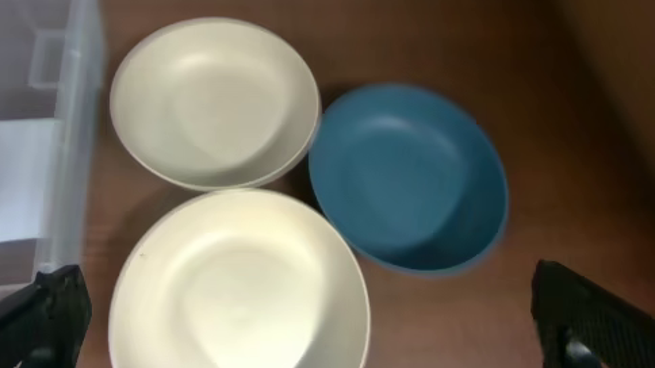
Operator: Left or right: which way must the jaws travel to line up with the blue plate at (x=406, y=172)?
Robot: Right.
Operator: How far is the white bowl at (x=217, y=102) from where the picture was taken in cm? Round it. Don't use digits.
Robot: Forty-nine centimetres.
Operator: Along the approach axis only, how far from the fingertips to the blue plate at (x=406, y=172) in cm? Round it. Don't use digits.
Robot: Thirty-four centimetres.
Operator: what sideways move puts the gripper in line with the white bowl at (x=217, y=102) in cm? Round it. Don't use digits.
Robot: Left: nine centimetres.
